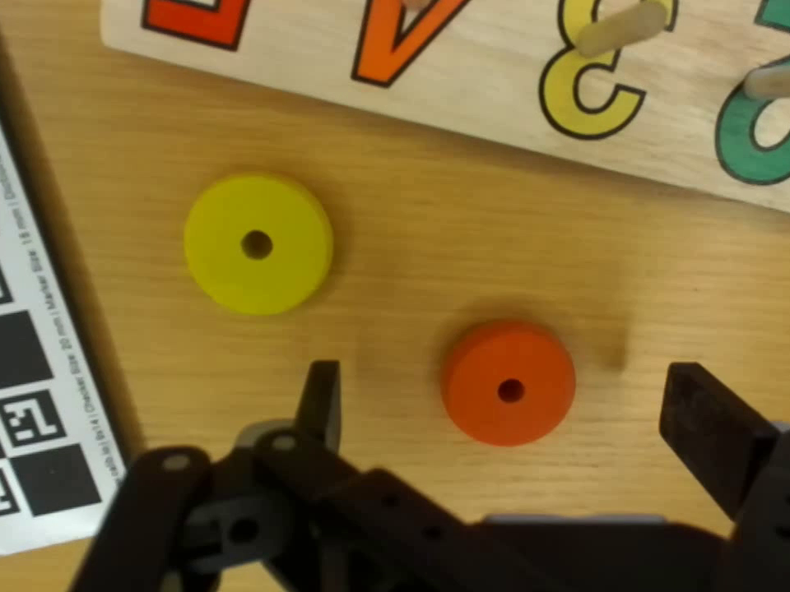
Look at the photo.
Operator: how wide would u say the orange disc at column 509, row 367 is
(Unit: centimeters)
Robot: 4 centimeters.
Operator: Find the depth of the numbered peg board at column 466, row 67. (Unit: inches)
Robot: 5 inches.
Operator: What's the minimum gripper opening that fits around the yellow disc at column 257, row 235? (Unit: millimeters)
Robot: 37 millimeters.
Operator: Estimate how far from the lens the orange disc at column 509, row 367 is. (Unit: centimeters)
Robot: 16 centimeters.
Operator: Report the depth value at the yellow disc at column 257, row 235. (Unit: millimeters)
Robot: 155 millimeters.
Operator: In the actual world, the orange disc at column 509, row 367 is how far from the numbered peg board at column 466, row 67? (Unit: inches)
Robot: 3 inches.
